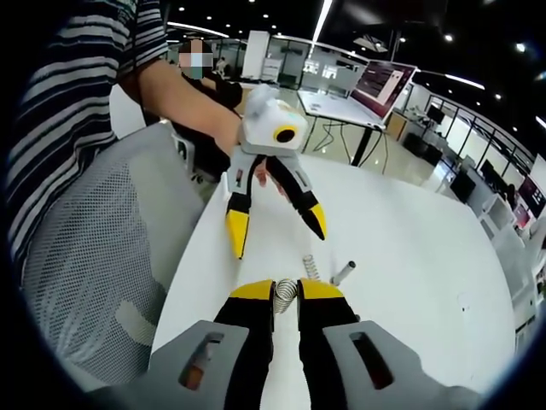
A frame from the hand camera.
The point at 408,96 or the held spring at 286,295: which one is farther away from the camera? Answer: the point at 408,96
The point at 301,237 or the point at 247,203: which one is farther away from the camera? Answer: the point at 301,237
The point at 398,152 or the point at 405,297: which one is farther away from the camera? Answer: the point at 398,152
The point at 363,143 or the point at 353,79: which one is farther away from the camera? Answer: the point at 353,79
